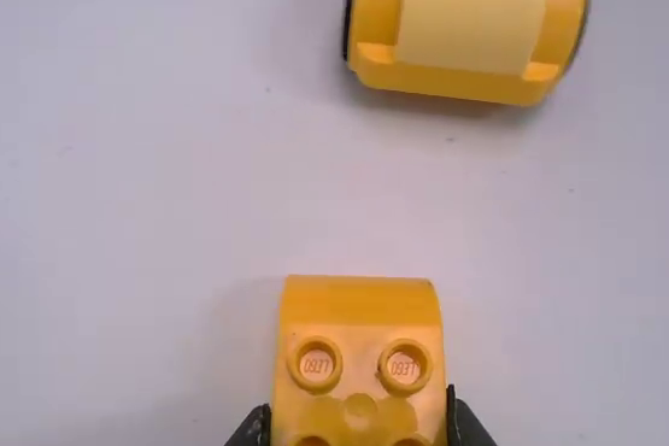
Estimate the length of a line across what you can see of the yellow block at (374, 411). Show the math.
Real span: about 3.1 cm
Edge pixels: (273, 411), (445, 411)
Apparent span = 445 - 273 = 172 px
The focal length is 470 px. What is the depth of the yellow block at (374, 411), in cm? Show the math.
Distance = focal length * real span / apparent span = 470 * 3.1 / 172 = 8.5 cm
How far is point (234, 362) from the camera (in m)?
0.108
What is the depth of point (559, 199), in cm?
12.6
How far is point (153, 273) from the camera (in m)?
0.116
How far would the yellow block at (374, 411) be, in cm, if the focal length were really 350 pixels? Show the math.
Distance = focal length * real span / apparent span = 350 * 3.1 / 172 = 6.3 cm
